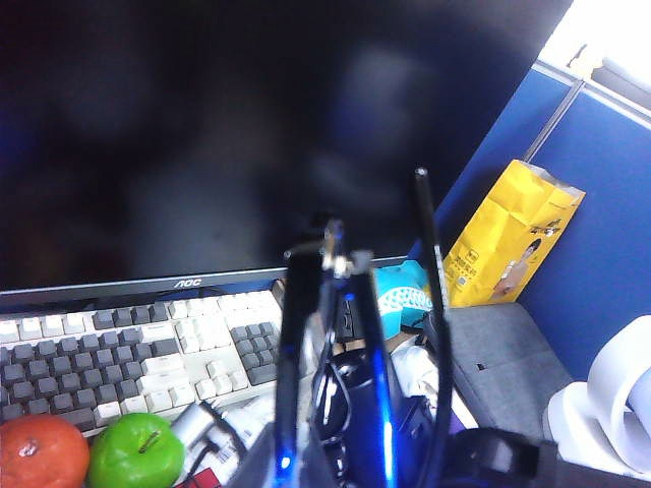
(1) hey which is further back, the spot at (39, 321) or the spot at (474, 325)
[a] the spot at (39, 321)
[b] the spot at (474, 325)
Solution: b
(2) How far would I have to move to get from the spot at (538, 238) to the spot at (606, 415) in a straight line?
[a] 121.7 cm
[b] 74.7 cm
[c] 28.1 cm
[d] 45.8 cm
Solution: c
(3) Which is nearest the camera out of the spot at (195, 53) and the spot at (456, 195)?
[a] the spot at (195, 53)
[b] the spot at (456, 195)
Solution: a
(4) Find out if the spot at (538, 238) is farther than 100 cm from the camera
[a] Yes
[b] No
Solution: b
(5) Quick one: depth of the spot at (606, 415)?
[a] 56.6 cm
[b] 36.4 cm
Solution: a
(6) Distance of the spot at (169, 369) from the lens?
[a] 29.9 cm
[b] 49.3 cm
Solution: b
